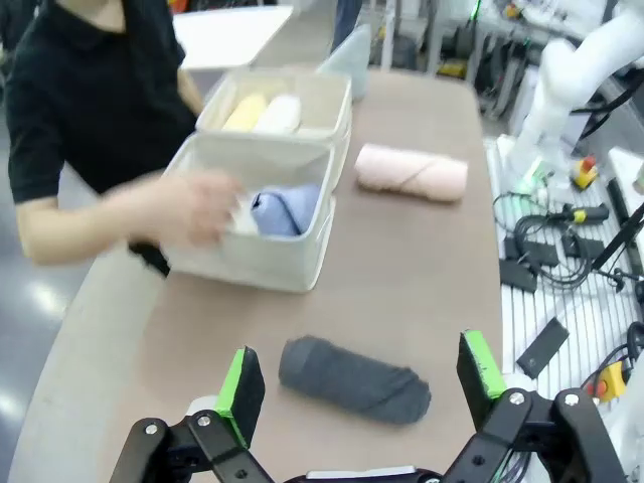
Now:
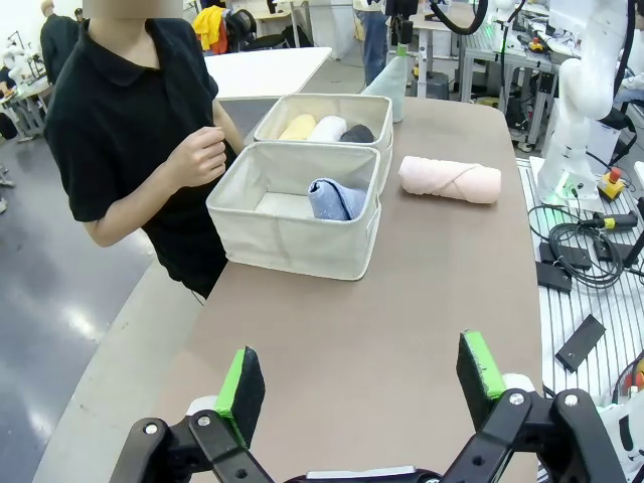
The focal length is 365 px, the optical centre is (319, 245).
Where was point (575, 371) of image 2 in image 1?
[535, 379]
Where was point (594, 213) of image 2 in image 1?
[563, 205]
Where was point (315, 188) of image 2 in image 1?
[257, 203]
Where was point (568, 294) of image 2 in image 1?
[532, 294]
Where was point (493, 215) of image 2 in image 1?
[456, 214]
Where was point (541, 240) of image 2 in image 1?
[506, 234]
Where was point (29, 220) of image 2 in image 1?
out of view
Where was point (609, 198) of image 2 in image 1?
[580, 188]
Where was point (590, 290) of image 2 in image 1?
[555, 290]
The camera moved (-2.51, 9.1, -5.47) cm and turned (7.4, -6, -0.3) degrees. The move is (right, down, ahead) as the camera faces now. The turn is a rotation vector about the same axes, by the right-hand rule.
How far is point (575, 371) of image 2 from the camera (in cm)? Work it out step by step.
Match in image 1: (535, 379)
Lens distortion: too large to triangulate
Depth: about 59.1 cm
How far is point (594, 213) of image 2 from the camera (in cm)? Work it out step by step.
Match in image 1: (563, 205)
Lens distortion: too large to triangulate
Depth: about 83.2 cm
